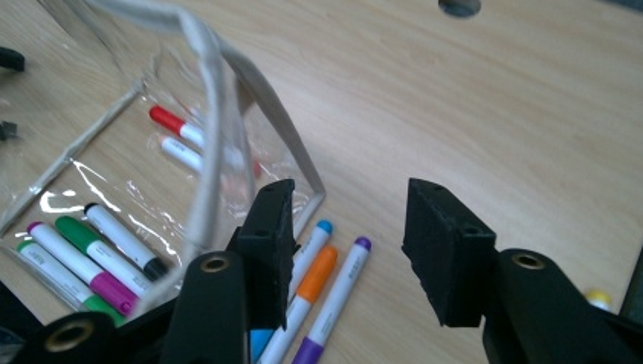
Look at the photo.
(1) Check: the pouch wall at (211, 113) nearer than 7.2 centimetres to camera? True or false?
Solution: false
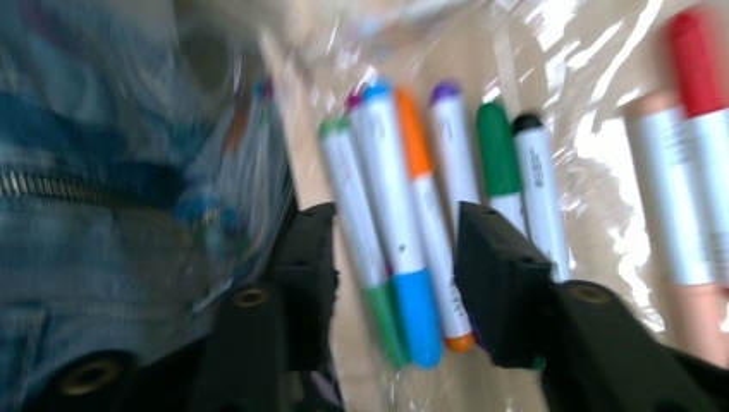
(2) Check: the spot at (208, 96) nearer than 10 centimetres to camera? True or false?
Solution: false
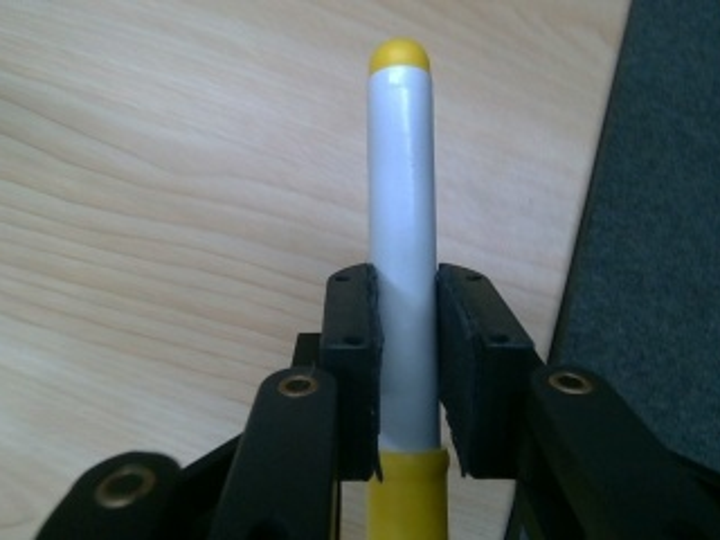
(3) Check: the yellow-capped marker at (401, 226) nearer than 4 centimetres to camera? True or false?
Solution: false
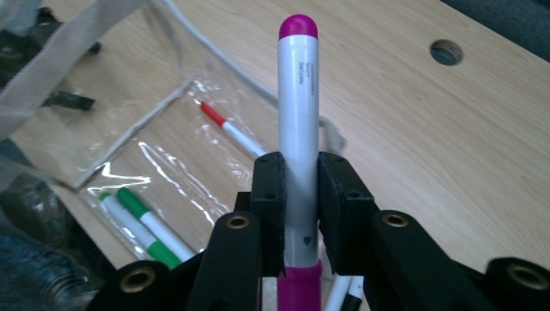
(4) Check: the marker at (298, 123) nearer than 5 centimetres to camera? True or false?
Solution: false
